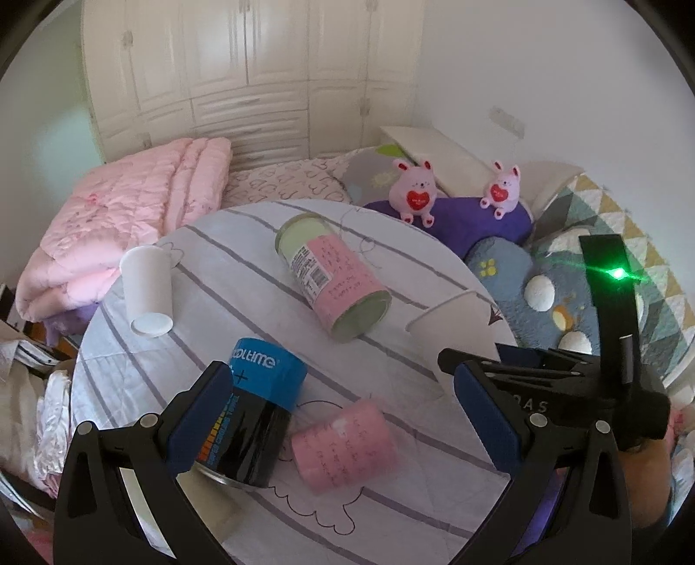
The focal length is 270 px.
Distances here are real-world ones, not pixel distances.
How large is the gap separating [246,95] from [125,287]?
1695mm

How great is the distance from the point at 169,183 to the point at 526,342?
4.322 ft

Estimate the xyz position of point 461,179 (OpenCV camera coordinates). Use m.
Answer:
(0.520, -0.460, 1.005)

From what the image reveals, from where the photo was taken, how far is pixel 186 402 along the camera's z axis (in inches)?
2.88

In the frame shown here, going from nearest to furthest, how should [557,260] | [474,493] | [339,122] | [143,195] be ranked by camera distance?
[474,493] → [557,260] → [143,195] → [339,122]

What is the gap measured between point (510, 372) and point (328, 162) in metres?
1.472

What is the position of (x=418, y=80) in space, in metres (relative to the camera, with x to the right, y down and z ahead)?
(0.552, -1.479, 1.444)

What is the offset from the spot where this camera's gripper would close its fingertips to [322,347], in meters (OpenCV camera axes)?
(-0.018, 0.024, 0.125)

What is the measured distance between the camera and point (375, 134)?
1.750 metres

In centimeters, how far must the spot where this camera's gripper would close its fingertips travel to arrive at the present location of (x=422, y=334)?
9.6

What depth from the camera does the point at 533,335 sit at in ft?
1.842

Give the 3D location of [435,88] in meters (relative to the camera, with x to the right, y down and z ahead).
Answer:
(0.609, -1.284, 1.311)

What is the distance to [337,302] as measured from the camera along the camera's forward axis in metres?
0.224

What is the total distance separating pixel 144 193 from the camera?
0.755 m

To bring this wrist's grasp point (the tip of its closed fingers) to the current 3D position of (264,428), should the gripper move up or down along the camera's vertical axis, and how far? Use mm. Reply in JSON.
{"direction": "down", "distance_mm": 61}

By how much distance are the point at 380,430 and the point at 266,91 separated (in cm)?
186.8

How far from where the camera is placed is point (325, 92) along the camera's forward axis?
1.438 meters

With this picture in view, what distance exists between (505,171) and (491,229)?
7.28 inches

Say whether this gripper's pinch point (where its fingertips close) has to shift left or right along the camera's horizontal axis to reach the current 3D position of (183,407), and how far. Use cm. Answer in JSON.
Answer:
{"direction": "left", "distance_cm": 5.2}

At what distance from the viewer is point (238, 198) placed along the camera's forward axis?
3.849 ft

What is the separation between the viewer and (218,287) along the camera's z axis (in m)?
0.295

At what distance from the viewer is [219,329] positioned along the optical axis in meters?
0.260

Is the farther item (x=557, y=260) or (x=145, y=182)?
(x=145, y=182)

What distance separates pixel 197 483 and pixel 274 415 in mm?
83

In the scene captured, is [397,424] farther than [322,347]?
No

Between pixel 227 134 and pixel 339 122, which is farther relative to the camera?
pixel 339 122

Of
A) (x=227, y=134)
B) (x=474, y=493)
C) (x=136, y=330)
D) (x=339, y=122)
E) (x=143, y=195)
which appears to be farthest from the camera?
(x=339, y=122)
